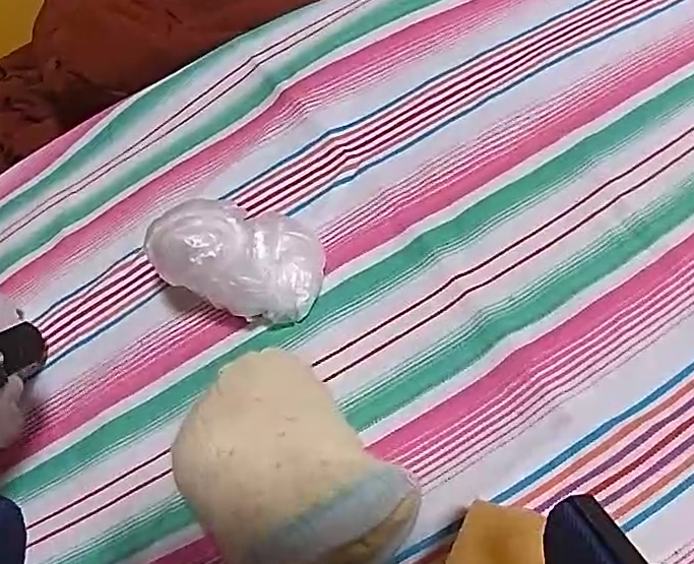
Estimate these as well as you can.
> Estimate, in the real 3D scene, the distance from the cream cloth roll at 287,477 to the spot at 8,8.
79 cm
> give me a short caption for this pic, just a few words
bundled items on a striped cloth
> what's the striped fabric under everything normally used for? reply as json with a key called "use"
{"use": "covering a surface such as a table"}
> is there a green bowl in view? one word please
no
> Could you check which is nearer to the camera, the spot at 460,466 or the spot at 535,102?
The spot at 460,466
